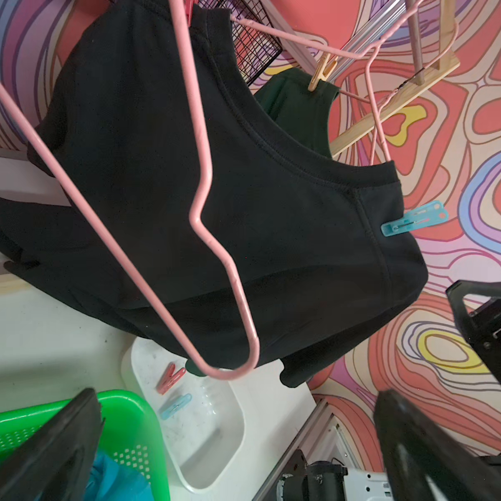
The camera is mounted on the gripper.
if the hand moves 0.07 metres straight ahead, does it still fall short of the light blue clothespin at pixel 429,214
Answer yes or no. Yes.
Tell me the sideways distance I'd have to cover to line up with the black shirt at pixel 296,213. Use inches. 2.5 inches right.
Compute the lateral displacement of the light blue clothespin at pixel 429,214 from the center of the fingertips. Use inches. 7.1 inches right.
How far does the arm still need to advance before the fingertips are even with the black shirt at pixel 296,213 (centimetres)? 21.3 centimetres.
